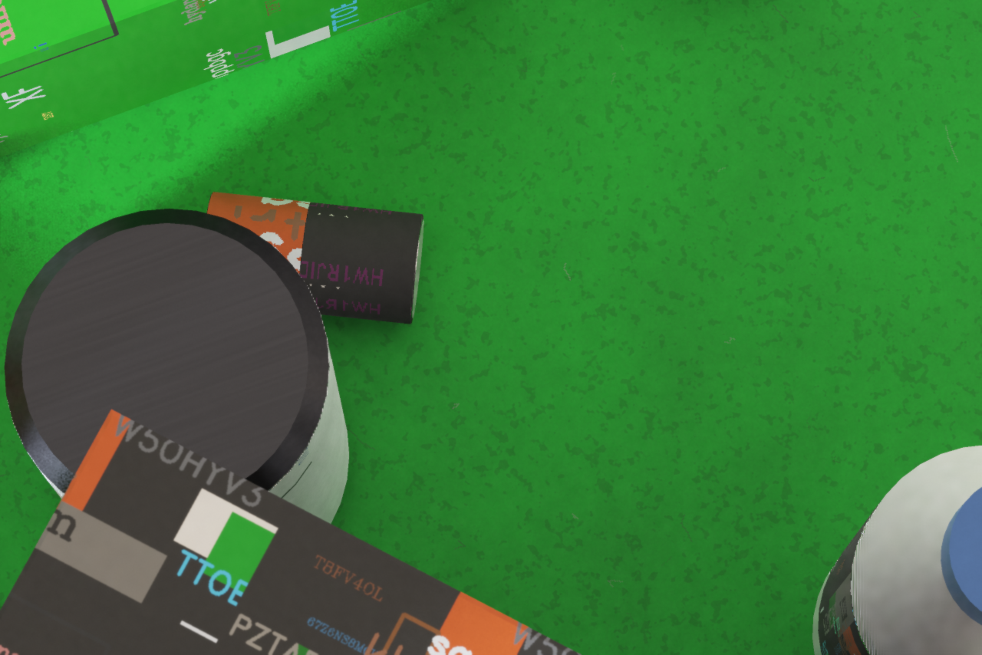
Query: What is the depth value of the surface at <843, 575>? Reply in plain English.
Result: 0.766 metres or so.
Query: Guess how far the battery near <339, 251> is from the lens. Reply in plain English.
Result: Around 0.825 metres.
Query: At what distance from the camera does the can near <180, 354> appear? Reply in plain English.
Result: Looks like 0.722 metres.
